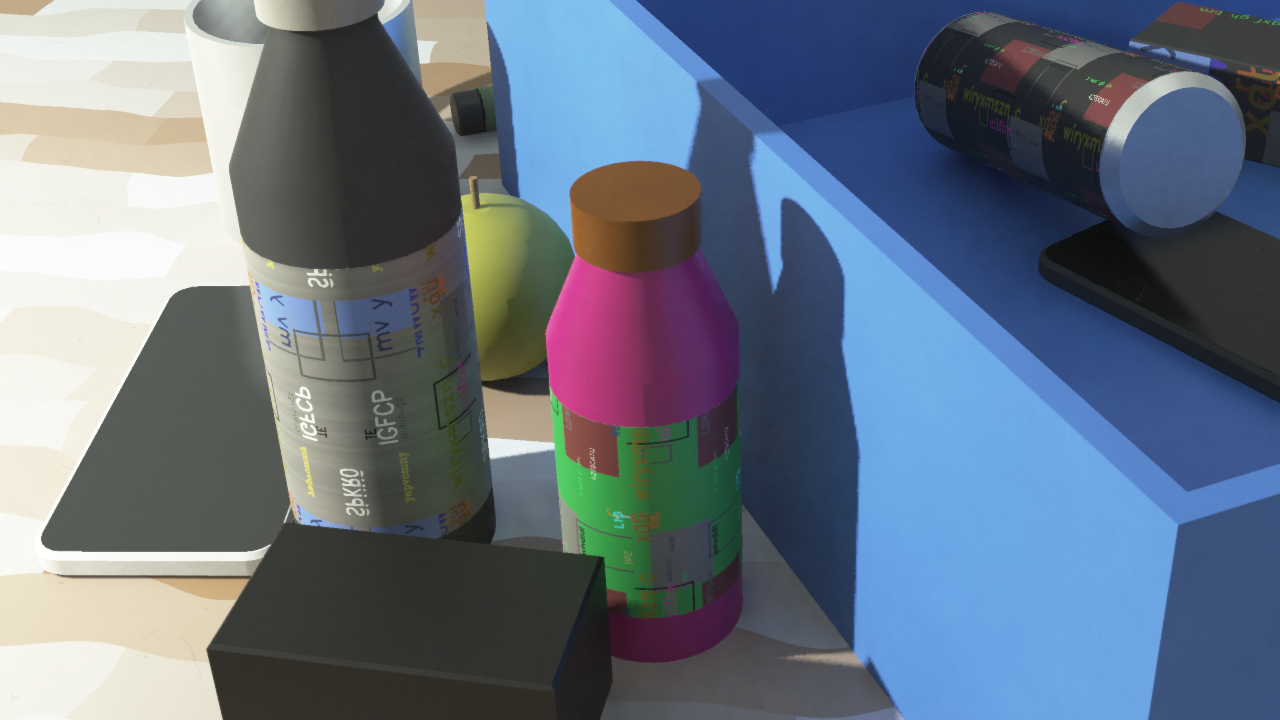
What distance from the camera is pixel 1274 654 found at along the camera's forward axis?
0.33m

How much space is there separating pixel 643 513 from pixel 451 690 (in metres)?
0.07

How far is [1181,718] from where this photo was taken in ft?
1.06

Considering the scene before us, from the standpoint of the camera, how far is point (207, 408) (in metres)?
0.54

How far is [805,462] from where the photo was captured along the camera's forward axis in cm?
44.9

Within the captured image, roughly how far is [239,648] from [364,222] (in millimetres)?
102

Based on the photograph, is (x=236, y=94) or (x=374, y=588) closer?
(x=374, y=588)

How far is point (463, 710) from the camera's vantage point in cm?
39.2

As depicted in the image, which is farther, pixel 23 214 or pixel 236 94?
pixel 23 214

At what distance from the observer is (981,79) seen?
61.6 centimetres

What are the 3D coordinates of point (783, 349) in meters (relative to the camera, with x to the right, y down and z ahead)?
(0.036, -0.003, 0.445)

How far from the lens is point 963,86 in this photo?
626mm

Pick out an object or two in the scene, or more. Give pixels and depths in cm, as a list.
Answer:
- block [413,631]: 40.0 cm
- bottle [649,412]: 40.7 cm

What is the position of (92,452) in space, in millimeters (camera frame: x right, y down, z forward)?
(-162, 27, 524)

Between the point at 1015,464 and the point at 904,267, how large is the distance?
5.2 cm

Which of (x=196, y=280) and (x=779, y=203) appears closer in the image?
(x=779, y=203)

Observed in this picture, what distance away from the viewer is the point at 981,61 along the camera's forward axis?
24.44 inches

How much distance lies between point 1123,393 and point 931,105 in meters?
0.16
